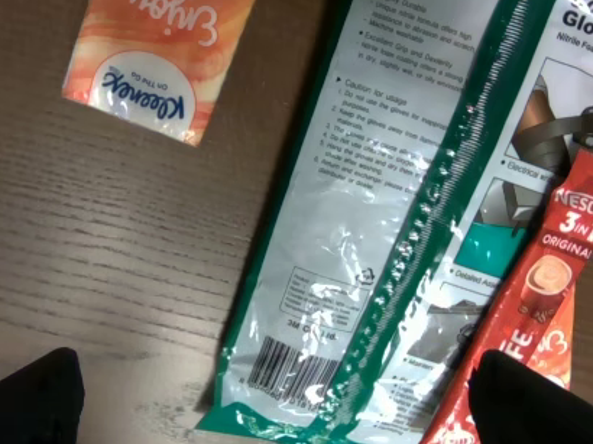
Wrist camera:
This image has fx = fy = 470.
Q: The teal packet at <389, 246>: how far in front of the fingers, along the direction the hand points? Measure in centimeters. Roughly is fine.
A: Approx. 10 centimeters.
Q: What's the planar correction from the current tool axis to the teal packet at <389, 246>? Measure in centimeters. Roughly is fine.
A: Move 5 centimeters to the right and 3 centimeters down.
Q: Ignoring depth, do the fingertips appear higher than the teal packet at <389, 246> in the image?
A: No.
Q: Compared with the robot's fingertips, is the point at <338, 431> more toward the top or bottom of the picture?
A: The point at <338, 431> is closer to the bottom edge than the robot's fingertips.
